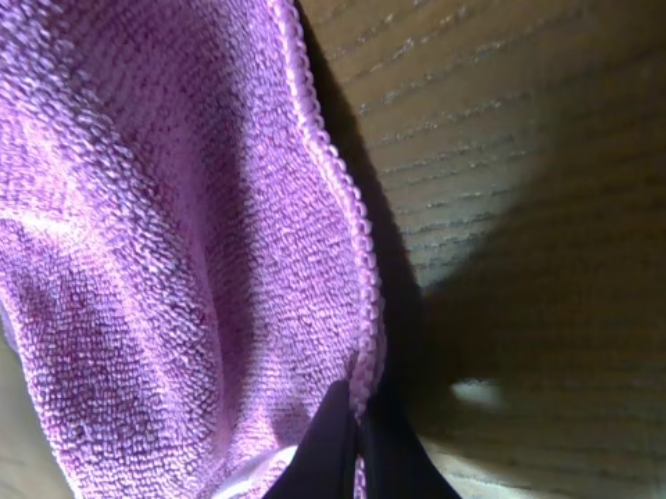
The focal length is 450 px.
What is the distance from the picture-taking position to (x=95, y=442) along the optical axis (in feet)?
0.336

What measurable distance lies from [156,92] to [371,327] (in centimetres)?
6.0

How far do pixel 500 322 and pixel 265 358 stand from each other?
0.056 metres

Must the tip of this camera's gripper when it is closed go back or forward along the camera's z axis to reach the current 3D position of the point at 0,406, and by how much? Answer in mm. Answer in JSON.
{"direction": "forward", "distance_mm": 274}

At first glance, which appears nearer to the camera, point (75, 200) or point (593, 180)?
point (593, 180)

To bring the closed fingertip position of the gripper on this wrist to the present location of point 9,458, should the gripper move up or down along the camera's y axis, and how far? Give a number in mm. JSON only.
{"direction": "down", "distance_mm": 153}

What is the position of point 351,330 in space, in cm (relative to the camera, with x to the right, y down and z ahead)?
(0.4, 1.6, 9.0)

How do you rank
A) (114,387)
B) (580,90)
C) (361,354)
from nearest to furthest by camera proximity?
(580,90) → (361,354) → (114,387)

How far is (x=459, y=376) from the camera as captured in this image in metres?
0.081

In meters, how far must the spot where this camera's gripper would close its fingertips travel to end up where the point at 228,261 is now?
0.043

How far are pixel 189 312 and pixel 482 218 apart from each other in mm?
63

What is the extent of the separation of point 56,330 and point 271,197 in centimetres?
6.2

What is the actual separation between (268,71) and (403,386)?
0.067m

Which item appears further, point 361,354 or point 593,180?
point 361,354

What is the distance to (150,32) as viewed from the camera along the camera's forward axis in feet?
0.272

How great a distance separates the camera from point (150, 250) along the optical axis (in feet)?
0.297

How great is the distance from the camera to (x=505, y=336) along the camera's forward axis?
0.241 feet

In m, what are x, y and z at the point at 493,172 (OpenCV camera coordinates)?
(0.024, -0.011, 0.066)

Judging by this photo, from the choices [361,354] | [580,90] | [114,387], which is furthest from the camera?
[114,387]

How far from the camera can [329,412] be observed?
7.8 cm

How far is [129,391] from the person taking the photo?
105 millimetres

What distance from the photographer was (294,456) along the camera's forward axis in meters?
0.066

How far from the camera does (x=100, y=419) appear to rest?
10.3cm

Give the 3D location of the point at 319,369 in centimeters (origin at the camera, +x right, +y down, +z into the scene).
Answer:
(-0.3, 2.6, 9.7)

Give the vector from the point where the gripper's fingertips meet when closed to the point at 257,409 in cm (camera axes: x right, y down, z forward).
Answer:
(-2.3, 0.5, 1.7)

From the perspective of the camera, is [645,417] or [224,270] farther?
[224,270]
